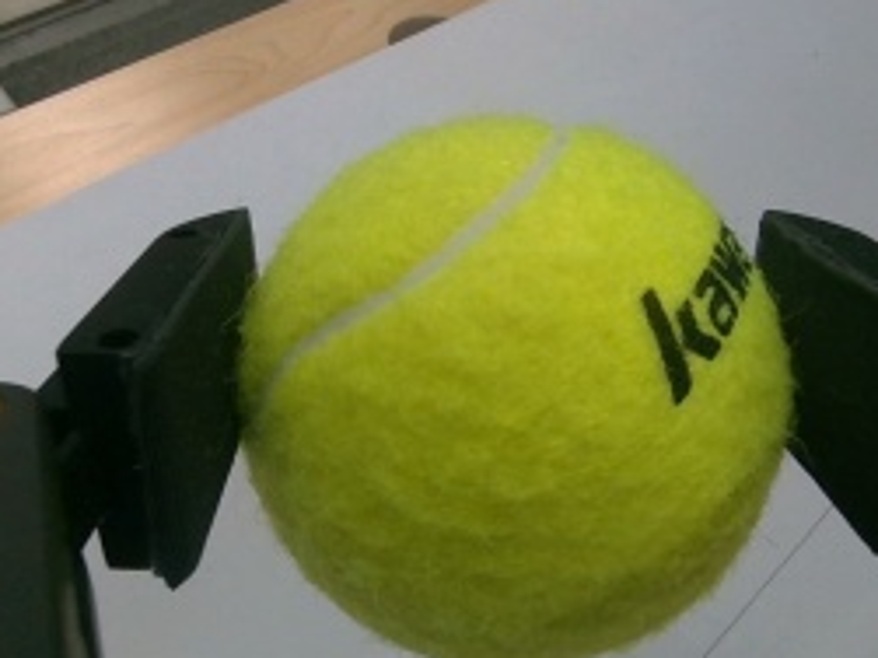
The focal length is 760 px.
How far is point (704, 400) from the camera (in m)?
0.082
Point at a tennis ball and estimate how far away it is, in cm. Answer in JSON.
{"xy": [515, 390], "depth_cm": 7.7}
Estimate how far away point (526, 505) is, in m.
0.079
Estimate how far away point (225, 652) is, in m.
0.215
